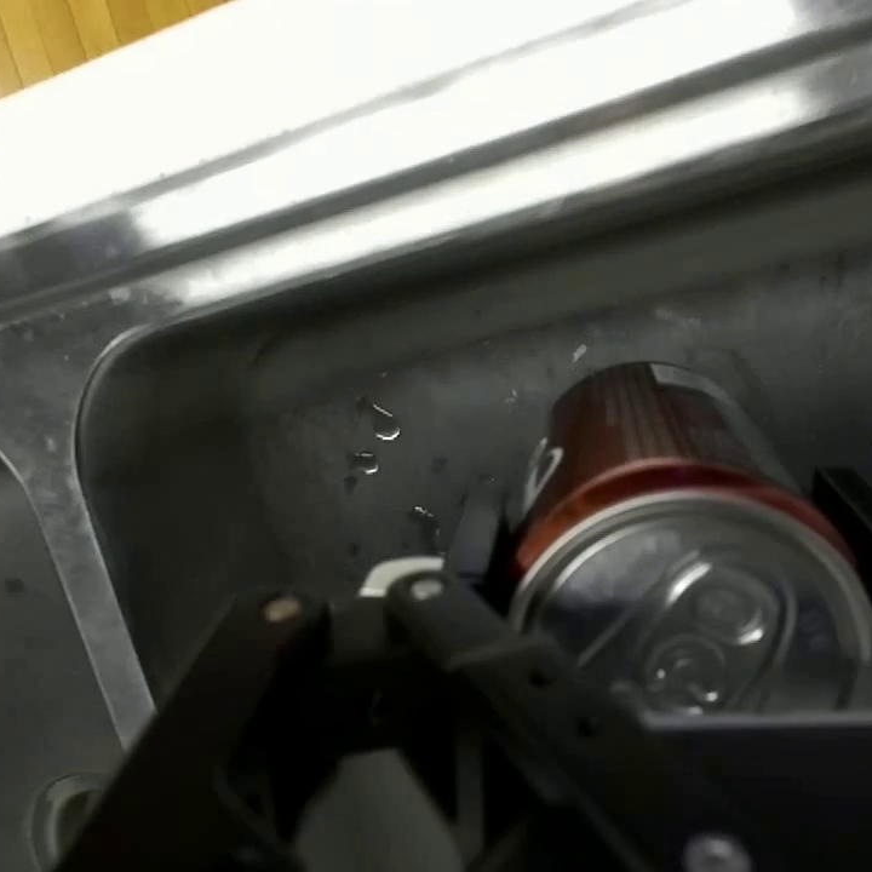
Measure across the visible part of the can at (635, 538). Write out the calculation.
Real size ≈ 4.5 cm
Opposite edges: (518, 542), (837, 533)
Size in pixels = √((837 − 518)² + (542 − 533)²) = 319 px
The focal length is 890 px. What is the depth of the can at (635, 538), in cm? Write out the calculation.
Distance = focal length × real size / size in pixels = 890 × 4.5 / 319 = 12.6 cm
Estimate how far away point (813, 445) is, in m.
0.349
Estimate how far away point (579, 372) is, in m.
0.361
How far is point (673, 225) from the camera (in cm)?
32.1
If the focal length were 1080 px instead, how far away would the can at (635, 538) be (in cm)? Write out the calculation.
Distance = focal length × real size / size in pixels = 1080 × 4.5 / 319 = 15.2 cm
